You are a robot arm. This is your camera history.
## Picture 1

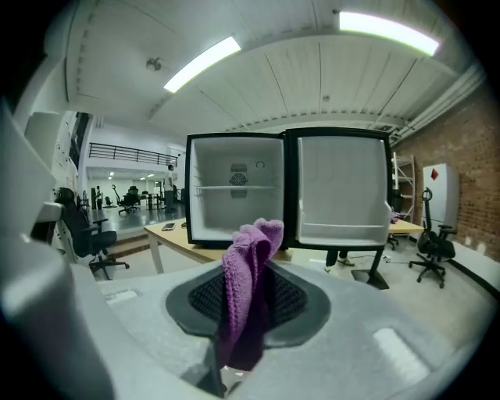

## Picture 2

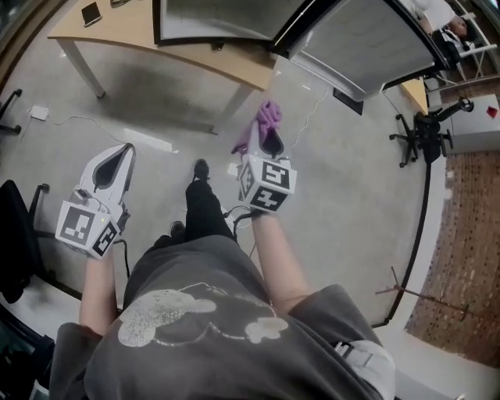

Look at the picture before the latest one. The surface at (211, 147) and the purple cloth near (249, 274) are 0.540m apart.
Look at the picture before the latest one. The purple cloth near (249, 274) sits 0.075m from the camera.
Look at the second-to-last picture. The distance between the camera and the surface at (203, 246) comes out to 0.487m.
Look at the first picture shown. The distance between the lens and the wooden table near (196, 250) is 0.460m.
